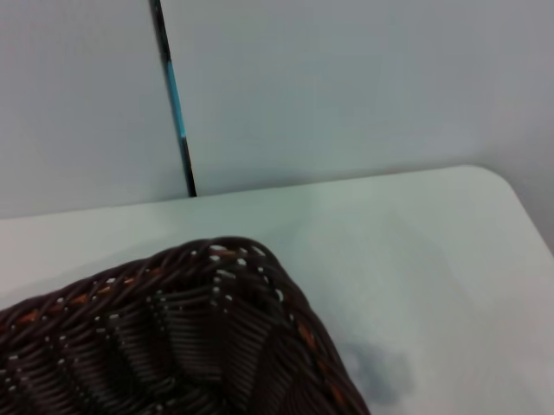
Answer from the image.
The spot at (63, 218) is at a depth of 523 millimetres.
